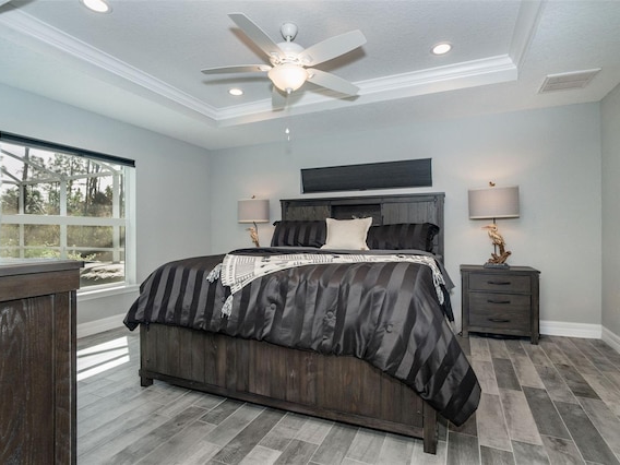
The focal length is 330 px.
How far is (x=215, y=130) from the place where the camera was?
164 inches

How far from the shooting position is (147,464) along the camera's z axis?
1.49 metres

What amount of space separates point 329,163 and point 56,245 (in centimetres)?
314

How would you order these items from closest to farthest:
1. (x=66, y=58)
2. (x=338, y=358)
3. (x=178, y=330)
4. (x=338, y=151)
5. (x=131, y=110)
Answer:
1. (x=338, y=358)
2. (x=178, y=330)
3. (x=66, y=58)
4. (x=131, y=110)
5. (x=338, y=151)

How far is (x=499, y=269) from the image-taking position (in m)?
3.13

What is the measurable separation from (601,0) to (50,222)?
460 centimetres

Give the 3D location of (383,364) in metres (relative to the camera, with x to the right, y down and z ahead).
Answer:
(0.34, 0.61, 1.50)

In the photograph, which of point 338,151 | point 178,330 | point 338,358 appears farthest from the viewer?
point 338,151

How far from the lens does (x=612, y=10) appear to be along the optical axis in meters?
1.83

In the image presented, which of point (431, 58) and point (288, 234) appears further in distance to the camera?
point (288, 234)

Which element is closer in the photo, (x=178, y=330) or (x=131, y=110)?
(x=178, y=330)

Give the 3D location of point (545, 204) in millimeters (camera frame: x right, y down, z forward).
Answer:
(2453, -289, 3287)

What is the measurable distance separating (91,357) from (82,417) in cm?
106

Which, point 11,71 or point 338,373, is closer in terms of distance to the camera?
point 338,373

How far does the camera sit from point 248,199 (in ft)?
15.8

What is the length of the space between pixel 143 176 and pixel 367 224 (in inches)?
110

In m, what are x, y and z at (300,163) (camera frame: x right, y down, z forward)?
(-0.12, -0.96, 4.52)

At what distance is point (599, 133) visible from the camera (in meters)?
3.10

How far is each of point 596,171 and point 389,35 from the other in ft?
8.24

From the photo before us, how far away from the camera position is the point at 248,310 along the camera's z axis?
1.85 m

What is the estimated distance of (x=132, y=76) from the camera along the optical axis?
10.1ft

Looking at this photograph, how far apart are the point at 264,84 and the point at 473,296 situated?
295 cm

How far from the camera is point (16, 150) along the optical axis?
3067 mm
